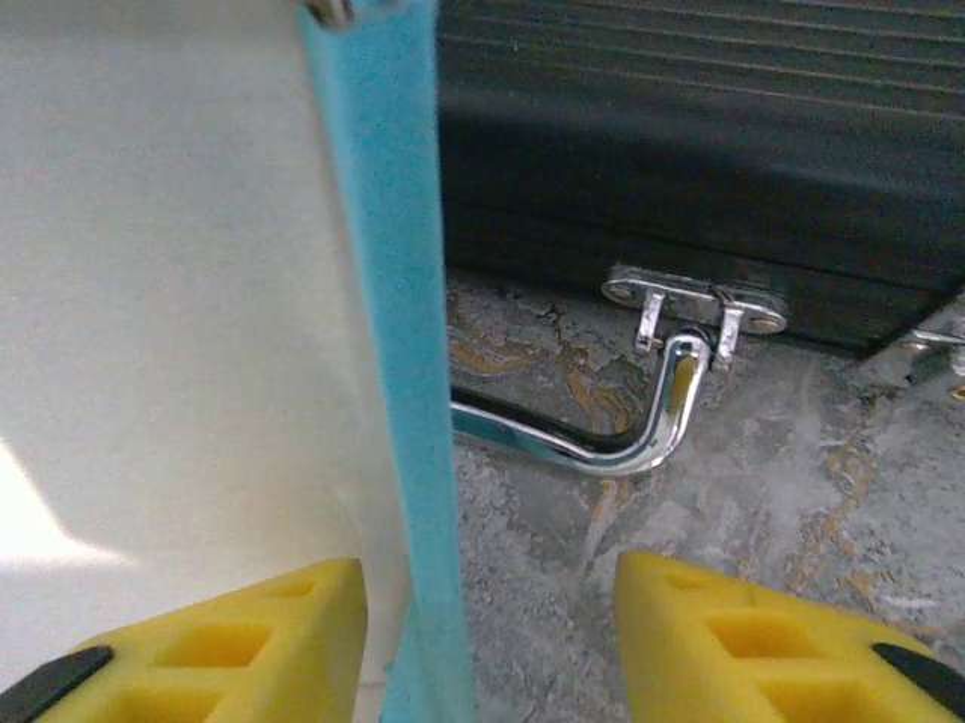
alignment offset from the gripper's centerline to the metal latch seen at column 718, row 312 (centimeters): 4.4 right, 3.2 up
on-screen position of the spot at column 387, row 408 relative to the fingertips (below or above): above
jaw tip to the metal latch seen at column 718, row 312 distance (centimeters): 6.6
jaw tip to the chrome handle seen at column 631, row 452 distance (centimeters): 4.7
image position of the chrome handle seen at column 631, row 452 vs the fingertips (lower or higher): higher
